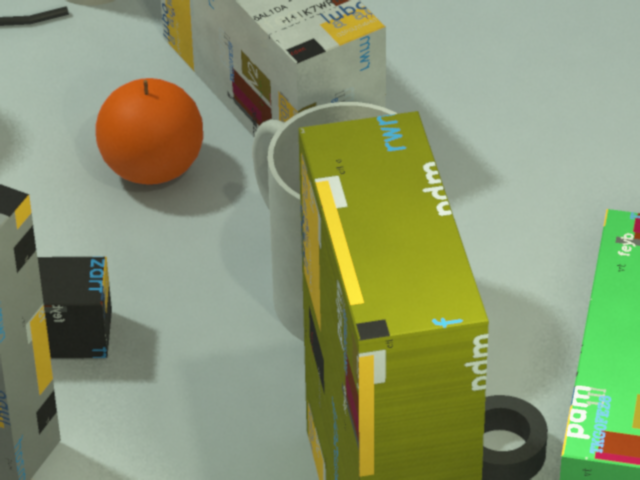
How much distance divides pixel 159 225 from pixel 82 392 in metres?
0.142

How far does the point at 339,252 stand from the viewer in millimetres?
1235

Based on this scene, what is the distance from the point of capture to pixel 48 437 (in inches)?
56.70

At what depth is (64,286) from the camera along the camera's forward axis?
58.28 inches

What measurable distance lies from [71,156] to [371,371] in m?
0.468

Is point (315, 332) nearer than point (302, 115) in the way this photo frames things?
Yes

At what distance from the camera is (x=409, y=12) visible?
67.87 inches

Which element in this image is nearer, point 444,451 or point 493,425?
point 444,451

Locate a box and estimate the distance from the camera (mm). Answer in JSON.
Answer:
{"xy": [280, 53], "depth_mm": 1547}

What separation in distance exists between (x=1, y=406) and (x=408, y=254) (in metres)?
0.273

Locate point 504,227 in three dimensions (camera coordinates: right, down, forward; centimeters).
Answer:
(11.2, -0.8, 157.6)

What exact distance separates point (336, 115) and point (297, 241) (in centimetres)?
8.4

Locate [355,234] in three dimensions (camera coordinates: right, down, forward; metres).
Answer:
(0.017, -0.003, 1.243)

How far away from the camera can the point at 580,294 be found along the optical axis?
1535 millimetres

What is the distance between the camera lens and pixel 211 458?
1448 millimetres

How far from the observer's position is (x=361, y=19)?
1.560 meters

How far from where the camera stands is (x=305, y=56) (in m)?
1.536

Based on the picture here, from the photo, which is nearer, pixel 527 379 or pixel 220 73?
pixel 527 379
